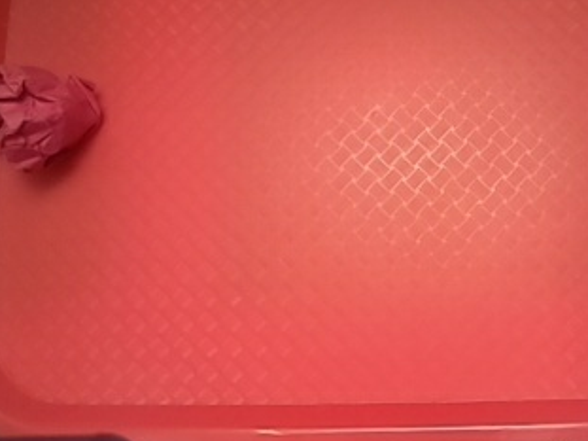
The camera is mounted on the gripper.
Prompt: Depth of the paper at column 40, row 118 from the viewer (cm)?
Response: Its depth is about 29.0cm.

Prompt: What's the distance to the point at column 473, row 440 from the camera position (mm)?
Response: It's roughly 259mm from the lens.

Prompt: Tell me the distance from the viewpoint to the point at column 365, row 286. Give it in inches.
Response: Depth: 11.5in.

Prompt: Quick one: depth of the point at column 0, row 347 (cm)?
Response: The camera is 32.0cm from the point at column 0, row 347.

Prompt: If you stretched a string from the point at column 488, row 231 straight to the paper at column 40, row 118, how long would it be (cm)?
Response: 20.8cm or so.

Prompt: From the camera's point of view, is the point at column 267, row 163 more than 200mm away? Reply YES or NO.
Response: YES.

